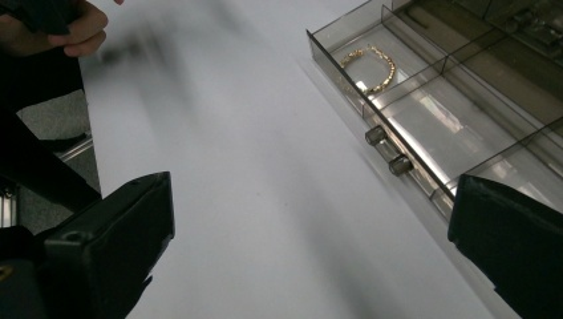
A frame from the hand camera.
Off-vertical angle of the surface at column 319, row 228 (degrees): 90 deg
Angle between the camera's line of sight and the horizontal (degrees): 59 deg
